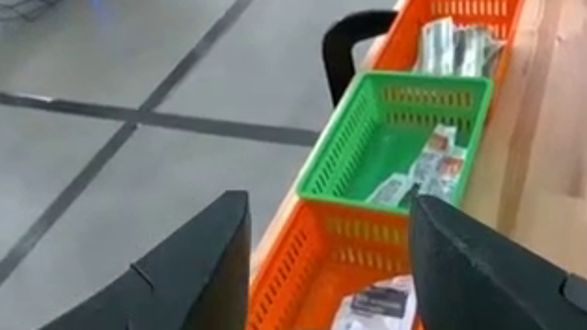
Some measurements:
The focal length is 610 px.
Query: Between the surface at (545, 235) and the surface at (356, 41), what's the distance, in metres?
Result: Roughly 0.288 m.
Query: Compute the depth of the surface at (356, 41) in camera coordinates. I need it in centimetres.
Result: Roughly 62.6 cm.
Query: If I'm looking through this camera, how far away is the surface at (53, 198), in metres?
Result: Roughly 1.980 m.
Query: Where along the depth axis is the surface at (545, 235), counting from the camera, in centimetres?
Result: Roughly 42.9 cm.
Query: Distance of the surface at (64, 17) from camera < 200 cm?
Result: No.
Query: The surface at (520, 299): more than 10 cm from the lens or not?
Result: No.
